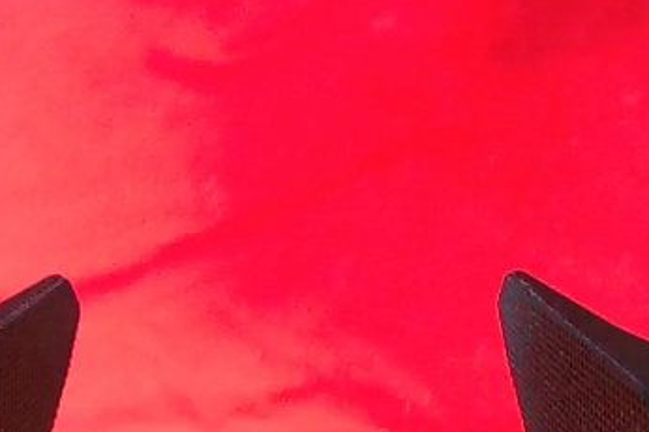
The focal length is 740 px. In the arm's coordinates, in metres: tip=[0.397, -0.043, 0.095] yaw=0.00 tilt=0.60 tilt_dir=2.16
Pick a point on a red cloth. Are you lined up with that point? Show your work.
Red cloth: at (289, 38)
Spot straight below the gripper: (390, 161)
Gap right in the picture ≈ -0.031 m
Gap up in the picture ≈ 0.035 m
Picture right, in the arm's axes = (cos(yaw), sin(yaw)) = (cos(0.00), sin(0.00)) = (1.000, 0.000)
Picture up, in the arm's axes = (-sin(yaw), cos(yaw)) = (0.000, 1.000)
Move = gap right · picture right + gap up · picture up = -0.031 · (1.000, 0.000) + 0.035 · (0.000, 1.000) = (-0.031, 0.035) m
Target = tip + move = (0.397, -0.043) + (-0.031, 0.035) = (0.366, -0.008) m
Length of the move = √((-0.031)² + 0.035²) = 0.047 m
Lined up (within 0.02 m)? 0.047 ≥ 0.02, so no
